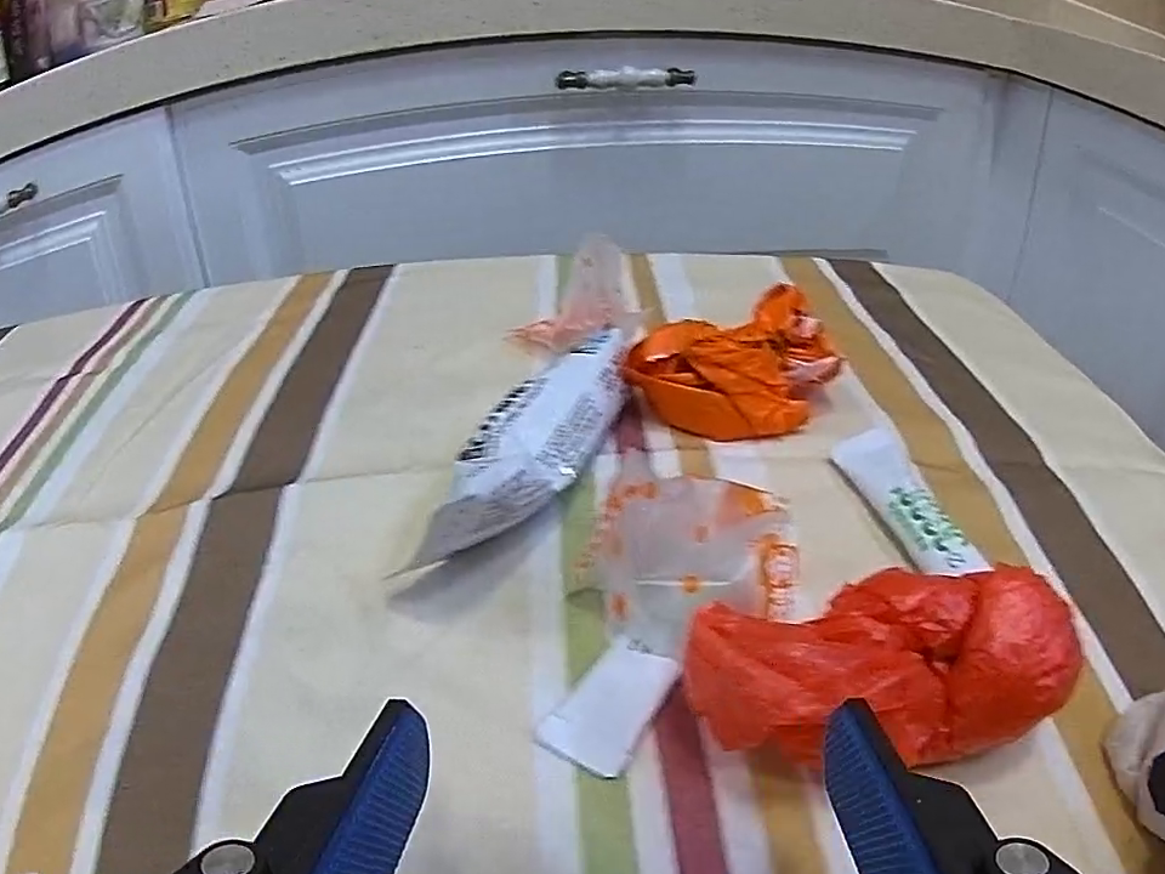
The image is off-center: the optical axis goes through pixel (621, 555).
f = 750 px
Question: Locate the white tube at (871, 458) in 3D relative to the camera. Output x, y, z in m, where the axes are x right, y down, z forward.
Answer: (0.085, -0.024, 0.253)

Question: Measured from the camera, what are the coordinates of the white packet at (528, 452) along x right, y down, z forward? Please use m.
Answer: (-0.031, -0.023, 0.229)

